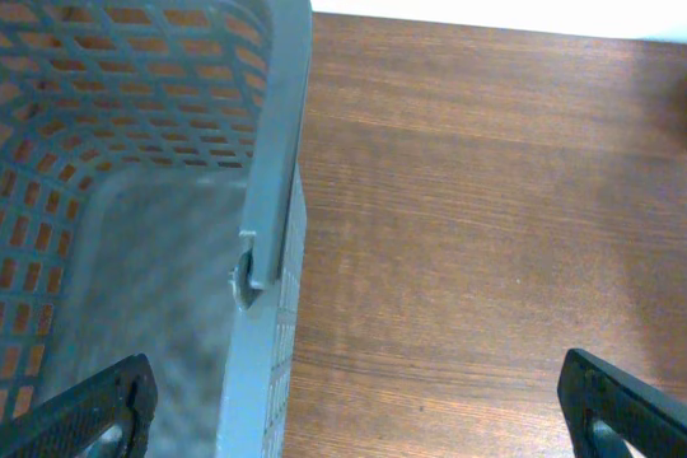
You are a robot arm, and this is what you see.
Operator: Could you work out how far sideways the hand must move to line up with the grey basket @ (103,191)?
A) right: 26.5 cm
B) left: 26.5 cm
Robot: B
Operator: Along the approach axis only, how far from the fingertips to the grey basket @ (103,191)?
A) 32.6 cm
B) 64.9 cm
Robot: A
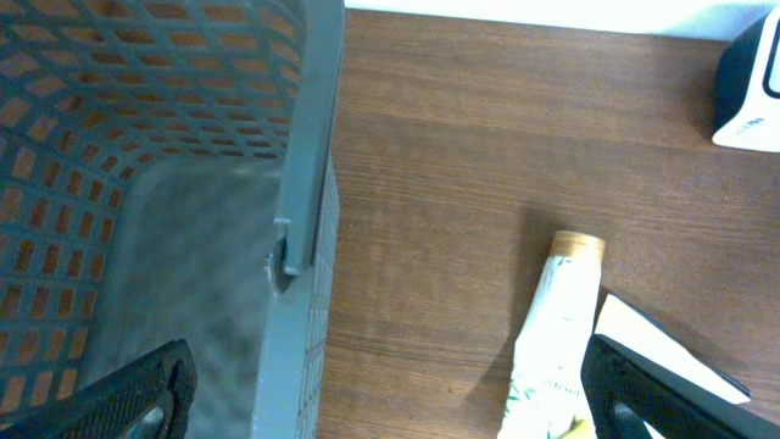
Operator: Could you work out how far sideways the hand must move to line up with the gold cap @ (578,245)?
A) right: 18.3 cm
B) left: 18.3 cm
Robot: A
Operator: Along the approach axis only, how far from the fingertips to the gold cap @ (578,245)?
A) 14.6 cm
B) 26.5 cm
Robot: B
